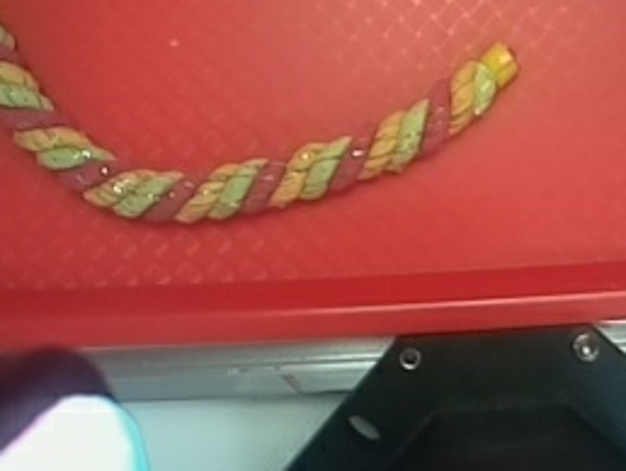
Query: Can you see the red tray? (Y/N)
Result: Y
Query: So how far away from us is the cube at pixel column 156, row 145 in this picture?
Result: I can't see the cube here.
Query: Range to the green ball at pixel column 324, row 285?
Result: I don't see any green ball in this image.
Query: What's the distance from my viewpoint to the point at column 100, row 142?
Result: 30.0 cm
